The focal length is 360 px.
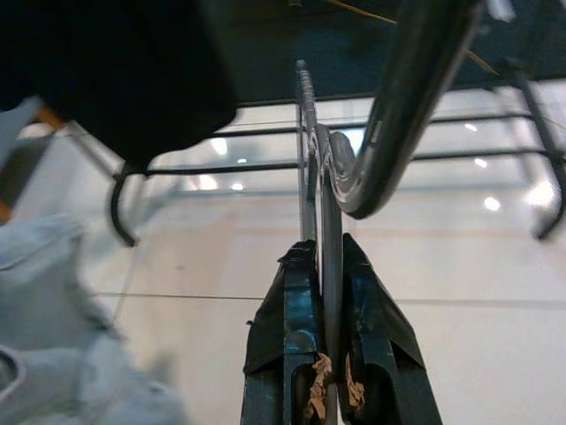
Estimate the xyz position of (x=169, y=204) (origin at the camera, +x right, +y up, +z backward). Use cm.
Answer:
(-29.9, 0.9, -93.1)

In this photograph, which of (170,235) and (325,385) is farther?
(170,235)

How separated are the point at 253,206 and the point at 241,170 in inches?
4.49

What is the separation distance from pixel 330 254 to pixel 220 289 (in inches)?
29.27

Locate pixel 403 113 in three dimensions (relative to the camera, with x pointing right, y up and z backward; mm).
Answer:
(21, 17, -63)

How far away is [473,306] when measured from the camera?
67.9 cm

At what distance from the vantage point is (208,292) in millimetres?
786

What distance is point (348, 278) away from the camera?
0.249ft

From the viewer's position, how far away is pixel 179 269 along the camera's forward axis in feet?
2.70

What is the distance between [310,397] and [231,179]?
0.90m

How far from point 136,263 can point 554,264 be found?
89.6cm

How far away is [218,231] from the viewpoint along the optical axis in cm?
85.7

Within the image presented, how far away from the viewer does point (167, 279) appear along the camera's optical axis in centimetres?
81.7

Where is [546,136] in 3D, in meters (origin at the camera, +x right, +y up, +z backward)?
(0.542, 0.146, -0.731)

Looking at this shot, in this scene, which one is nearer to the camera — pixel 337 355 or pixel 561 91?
pixel 337 355

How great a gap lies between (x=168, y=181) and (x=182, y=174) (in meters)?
0.05

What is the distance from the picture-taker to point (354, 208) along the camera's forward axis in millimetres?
64

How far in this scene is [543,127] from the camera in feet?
2.42

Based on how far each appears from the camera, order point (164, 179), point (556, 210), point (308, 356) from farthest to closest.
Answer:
point (164, 179)
point (556, 210)
point (308, 356)

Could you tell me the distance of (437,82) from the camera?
0.06m

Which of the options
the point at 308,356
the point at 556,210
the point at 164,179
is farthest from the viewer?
the point at 164,179

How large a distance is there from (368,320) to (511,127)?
97.5cm
